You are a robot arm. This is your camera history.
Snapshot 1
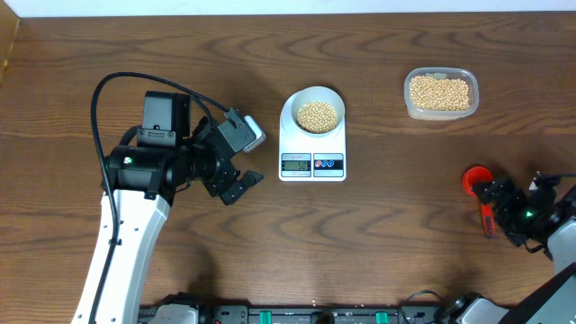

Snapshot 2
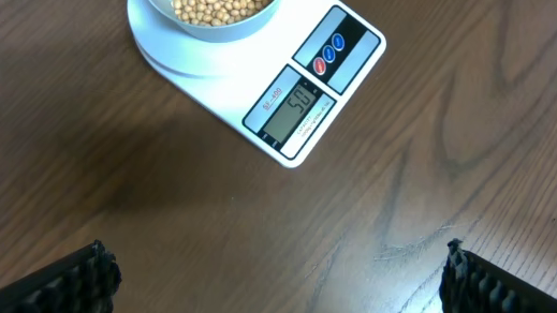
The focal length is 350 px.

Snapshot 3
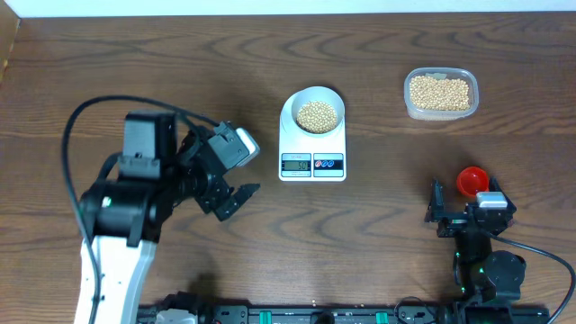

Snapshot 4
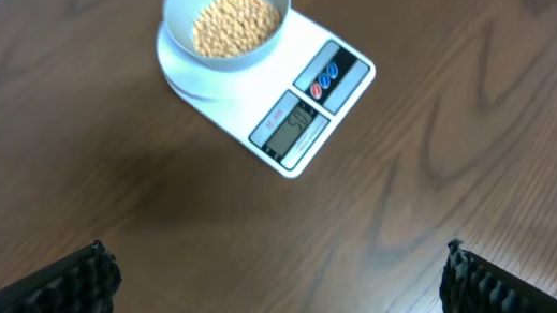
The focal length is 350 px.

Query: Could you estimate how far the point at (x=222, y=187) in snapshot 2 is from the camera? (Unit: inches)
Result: ~12.1 in
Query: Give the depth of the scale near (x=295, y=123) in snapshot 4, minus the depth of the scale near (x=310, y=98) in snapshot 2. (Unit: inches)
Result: 1.9 in
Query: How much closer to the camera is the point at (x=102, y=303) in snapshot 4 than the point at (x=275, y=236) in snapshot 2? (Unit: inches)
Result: 8.1 in
